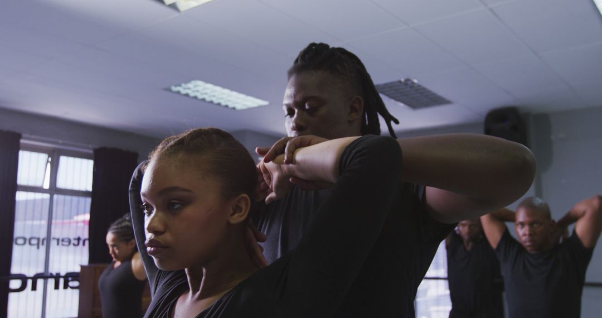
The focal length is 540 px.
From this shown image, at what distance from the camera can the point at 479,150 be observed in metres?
0.79

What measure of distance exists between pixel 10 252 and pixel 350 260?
6475 millimetres

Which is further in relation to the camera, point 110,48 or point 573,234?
point 110,48

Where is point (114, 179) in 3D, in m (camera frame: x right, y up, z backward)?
(-2.50, -0.27, -7.27)

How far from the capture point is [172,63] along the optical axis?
4.52 meters

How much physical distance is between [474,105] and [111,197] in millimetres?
4701

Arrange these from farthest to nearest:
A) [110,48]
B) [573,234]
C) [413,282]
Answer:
[110,48] > [573,234] > [413,282]

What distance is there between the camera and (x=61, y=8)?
345cm

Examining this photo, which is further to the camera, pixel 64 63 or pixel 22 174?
pixel 22 174

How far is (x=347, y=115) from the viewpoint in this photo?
120 centimetres

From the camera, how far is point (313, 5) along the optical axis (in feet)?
11.0

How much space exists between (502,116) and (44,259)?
5.63 m

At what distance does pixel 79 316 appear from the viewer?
5234mm

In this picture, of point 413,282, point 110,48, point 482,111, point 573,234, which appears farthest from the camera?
point 482,111

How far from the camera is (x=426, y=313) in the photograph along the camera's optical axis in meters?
6.62

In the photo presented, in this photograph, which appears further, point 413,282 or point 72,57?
point 72,57

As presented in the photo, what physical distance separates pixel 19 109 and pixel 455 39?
4.95 metres

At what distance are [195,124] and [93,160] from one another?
1787mm

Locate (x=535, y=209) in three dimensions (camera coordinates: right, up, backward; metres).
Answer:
(1.42, -0.30, -3.28)

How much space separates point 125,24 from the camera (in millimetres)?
3691

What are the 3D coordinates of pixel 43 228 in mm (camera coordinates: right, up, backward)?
(-3171, -855, -6680)

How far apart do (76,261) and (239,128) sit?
2.69 m

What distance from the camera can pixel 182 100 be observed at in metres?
5.75
